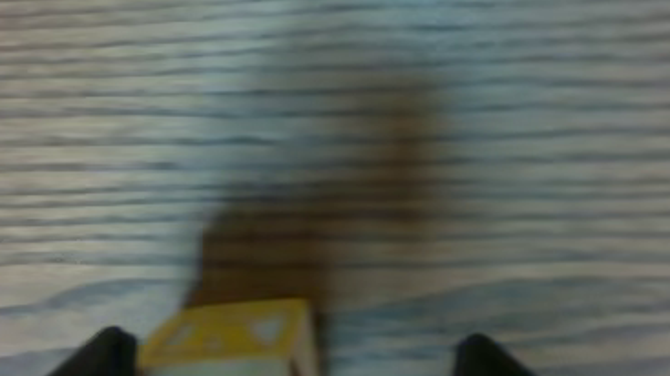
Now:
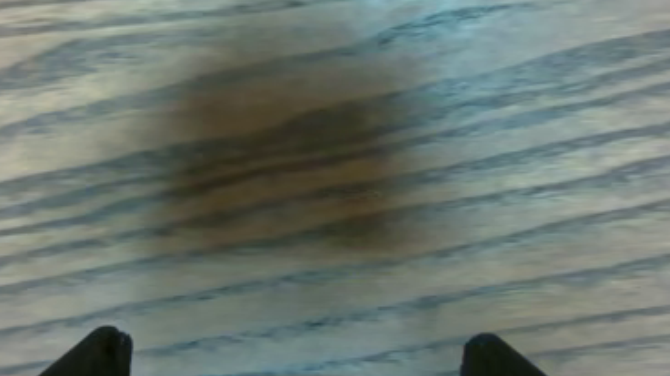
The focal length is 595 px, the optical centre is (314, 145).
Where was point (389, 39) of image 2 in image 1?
[63, 302]
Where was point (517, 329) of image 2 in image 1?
out of view
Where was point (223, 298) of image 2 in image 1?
out of view
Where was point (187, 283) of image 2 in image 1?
out of view
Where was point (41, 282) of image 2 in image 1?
out of view
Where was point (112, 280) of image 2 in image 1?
out of view
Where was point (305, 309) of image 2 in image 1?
out of view
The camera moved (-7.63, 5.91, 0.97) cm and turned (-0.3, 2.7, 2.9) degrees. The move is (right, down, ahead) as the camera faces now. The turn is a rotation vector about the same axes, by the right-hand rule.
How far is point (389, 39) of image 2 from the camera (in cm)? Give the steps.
Match in image 1: (63, 302)
Lens distortion: small
Corrected for the turn = (63, 302) rotated by (0.3, -2.7, -2.9) degrees = (38, 315)
Shift in x = 38 − 389 = -351 px
Pixels from centre = 38 − 314 = -276 px
Depth = (focal length × move right − pixels from centre × move ahead) ÷ shift = (595 × (-7.63) − (-276) × 0.97) ÷ (-351) = (-4539.85 − (-267.72)) ÷ (-351) = -4272.13 ÷ (-351) = 12.2 cm
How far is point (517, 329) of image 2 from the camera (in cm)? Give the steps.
Match in image 1: out of view, so can't triangulate
Depth ≈ 12.4 cm
